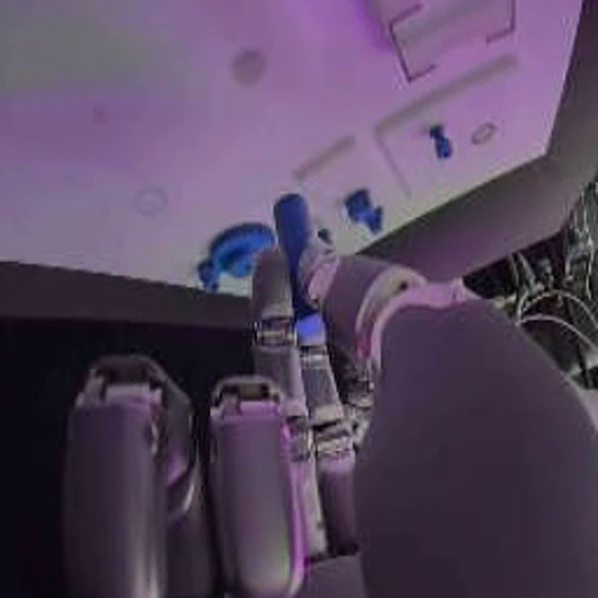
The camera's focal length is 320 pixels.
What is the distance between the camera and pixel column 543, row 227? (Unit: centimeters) 50.8 cm.
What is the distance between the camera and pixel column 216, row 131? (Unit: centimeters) 18.5 cm.
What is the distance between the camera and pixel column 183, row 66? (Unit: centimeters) 14.3 cm.
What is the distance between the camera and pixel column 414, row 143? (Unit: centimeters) 23.3 cm.
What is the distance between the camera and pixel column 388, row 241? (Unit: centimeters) 40.6 cm.
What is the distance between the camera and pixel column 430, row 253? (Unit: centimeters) 48.7 cm.
